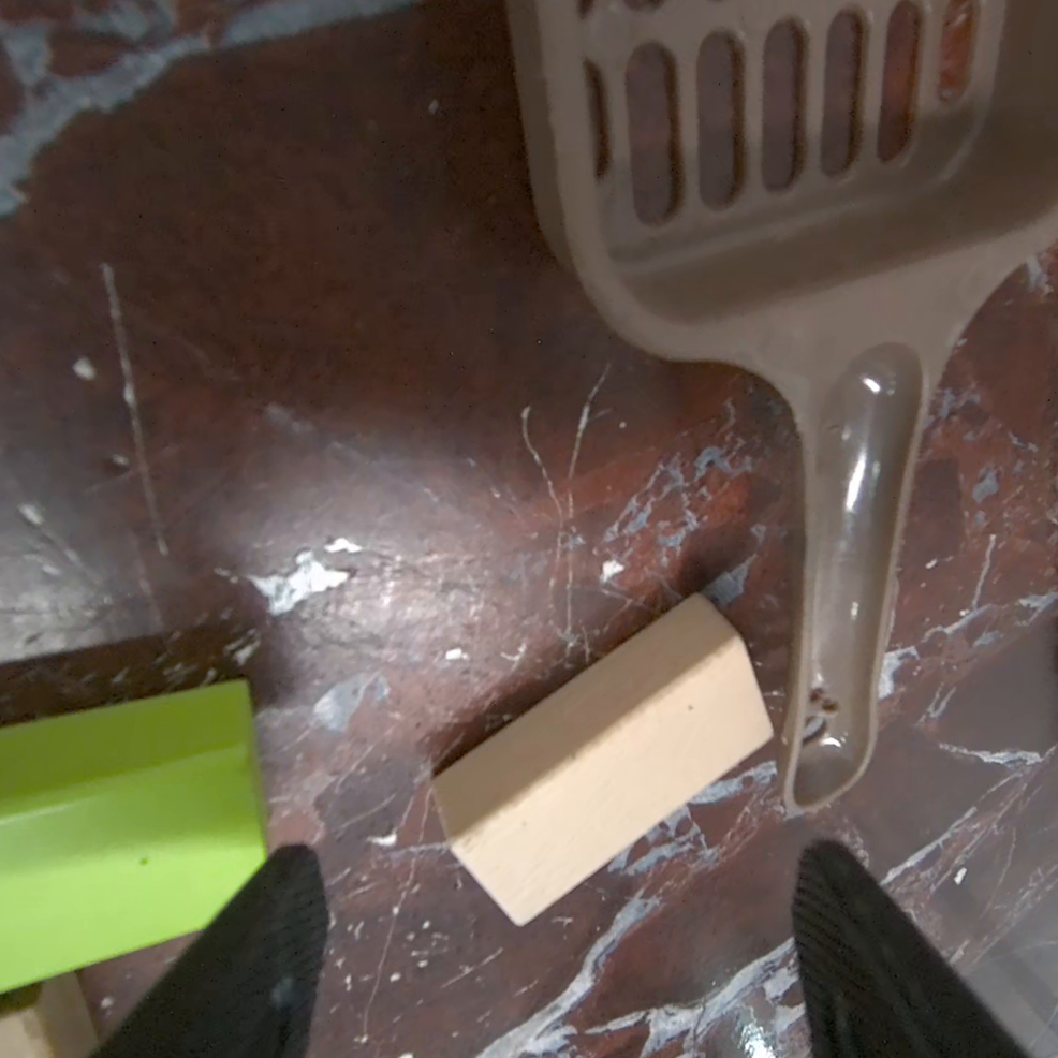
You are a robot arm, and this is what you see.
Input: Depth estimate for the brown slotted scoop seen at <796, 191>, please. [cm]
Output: about 11 cm
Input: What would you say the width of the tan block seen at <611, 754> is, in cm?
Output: about 3 cm
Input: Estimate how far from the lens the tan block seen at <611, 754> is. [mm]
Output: about 124 mm
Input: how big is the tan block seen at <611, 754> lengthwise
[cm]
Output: about 6 cm
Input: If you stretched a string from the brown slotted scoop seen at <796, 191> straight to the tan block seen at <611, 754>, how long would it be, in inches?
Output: about 4 in
